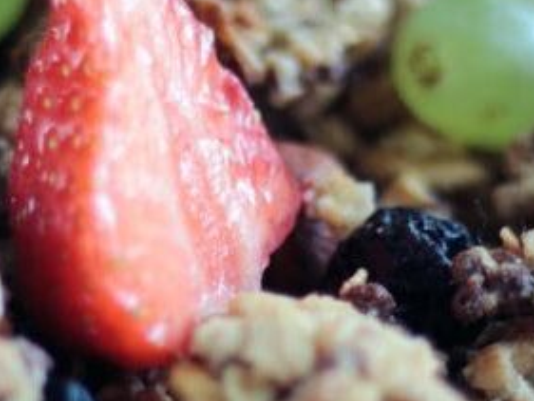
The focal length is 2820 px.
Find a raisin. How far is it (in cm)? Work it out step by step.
Position in the image: (407, 267)
Opposite edges: (360, 227), (460, 329)
Size in the image = √((460 − 360)² + (329 − 227)²) = 143 px
True size ≈ 1.2 cm
Depth = focal length × true size / size in the image = 2820 × 1.2 / 143 = 23.7 cm
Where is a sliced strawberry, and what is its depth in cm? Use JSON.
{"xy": [135, 160], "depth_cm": 23.5}
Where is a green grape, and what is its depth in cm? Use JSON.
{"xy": [500, 57], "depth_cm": 26.5}
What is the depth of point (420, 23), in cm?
27.0
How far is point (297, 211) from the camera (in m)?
0.255
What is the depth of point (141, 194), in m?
0.234
